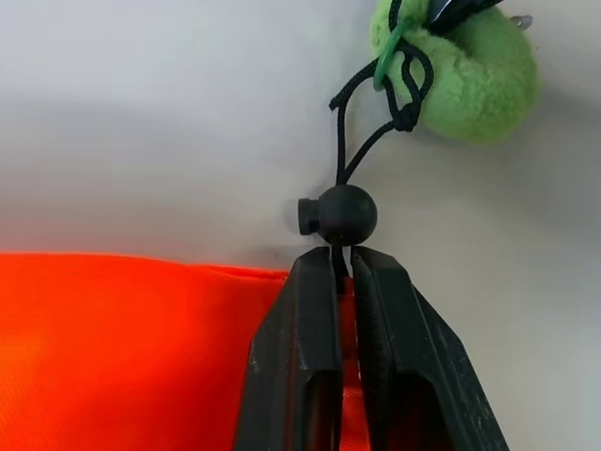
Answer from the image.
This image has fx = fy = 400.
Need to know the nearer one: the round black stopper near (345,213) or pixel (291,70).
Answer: round black stopper near (345,213)
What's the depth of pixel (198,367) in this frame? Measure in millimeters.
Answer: 83
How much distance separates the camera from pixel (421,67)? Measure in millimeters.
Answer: 121
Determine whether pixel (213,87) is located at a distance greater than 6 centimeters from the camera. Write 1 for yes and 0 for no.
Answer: 1
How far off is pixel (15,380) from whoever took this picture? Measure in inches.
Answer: 3.0
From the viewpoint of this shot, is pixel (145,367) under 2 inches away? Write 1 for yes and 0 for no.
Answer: 0
